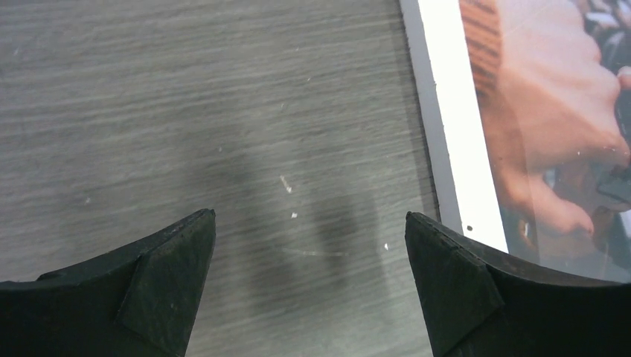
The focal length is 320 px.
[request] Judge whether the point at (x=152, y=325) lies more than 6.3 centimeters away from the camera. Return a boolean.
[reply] True
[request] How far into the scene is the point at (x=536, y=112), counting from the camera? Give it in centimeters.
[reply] Looks like 20.2 centimeters.
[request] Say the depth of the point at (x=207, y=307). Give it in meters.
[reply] Looks like 0.163 meters.
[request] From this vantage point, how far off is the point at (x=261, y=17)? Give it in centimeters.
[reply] Roughly 18.7 centimeters from the viewpoint.
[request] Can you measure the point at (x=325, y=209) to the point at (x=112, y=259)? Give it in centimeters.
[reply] ~11.0 centimeters
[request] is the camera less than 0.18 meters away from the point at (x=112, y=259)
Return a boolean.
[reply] True
